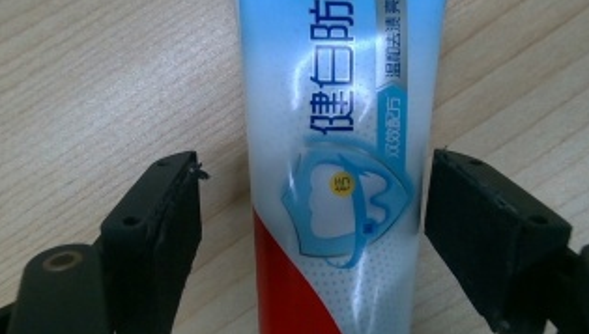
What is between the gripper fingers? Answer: A toothpaste tube.
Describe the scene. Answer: A blue, white and red tube with Chinese writing and a tooth picture lies on a pale wood-grain surface. Two black gripper fingers are positioned on either side of it.
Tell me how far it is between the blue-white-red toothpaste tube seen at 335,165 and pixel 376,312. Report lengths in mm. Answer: About 33 mm.
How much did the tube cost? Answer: Can't tell from the photo.
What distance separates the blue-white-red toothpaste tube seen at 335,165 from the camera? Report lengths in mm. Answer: About 95 mm.
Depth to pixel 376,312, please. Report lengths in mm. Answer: About 84 mm.
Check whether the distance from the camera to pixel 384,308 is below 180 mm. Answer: Yes.
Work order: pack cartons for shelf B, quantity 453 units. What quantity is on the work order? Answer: The work order lists 453 units.
